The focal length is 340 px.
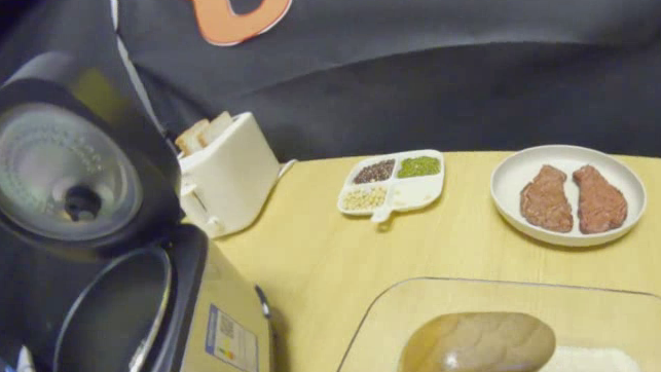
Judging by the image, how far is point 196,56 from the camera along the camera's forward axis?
2.333 feet

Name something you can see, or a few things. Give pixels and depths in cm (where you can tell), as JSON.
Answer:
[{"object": "plate", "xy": [568, 194], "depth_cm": 34.7}, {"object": "rice cooker", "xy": [162, 352], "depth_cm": 15.5}, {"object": "table", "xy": [342, 270], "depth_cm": 39.6}, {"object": "wooden spoon", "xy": [474, 361], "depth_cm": 6.2}, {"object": "white toaster", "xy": [227, 171], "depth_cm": 51.9}, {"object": "glass dish", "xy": [517, 296]}]

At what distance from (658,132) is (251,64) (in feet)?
2.91

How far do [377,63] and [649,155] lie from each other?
606 millimetres

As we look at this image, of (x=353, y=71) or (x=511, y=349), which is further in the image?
(x=353, y=71)

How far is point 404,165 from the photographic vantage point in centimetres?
54.6

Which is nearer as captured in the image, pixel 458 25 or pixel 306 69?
pixel 458 25

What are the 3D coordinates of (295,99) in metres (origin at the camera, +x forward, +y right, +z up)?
(0.743, -0.090, 0.227)

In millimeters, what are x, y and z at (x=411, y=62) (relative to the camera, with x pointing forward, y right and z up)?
(597, 139, 281)

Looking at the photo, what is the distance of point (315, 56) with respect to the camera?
2.183ft

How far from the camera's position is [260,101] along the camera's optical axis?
77.3 cm

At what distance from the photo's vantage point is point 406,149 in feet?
2.34

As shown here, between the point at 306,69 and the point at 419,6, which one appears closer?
the point at 419,6

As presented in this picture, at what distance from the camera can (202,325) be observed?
190 millimetres

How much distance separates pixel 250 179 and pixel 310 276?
250 millimetres

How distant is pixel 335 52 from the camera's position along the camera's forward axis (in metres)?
0.65

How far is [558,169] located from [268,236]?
0.46 metres

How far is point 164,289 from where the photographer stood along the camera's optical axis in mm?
196
